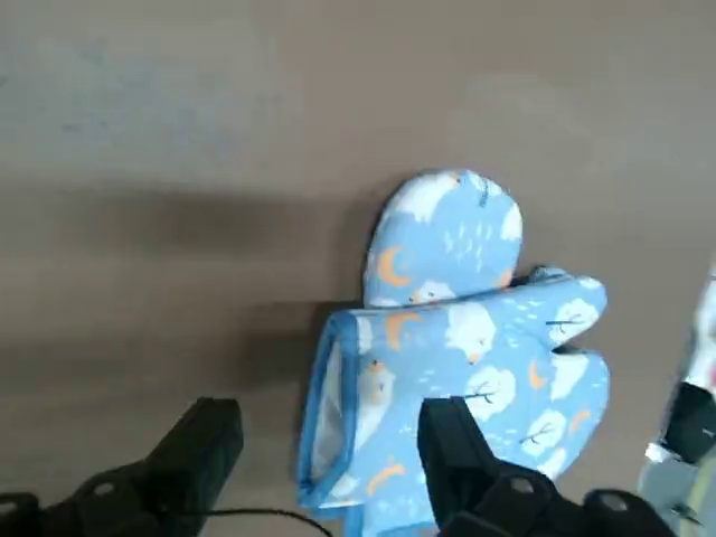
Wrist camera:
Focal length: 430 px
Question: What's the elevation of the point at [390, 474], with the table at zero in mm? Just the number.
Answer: 49

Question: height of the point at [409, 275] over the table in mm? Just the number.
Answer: 22

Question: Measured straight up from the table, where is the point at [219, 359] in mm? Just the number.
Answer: 0

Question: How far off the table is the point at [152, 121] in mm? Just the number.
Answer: 0

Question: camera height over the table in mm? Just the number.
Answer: 238

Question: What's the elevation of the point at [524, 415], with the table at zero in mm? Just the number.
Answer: 39

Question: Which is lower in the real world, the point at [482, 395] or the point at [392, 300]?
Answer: point at [392, 300]

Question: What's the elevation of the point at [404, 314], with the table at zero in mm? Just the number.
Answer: 33

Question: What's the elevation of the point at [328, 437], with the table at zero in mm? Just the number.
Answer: 38

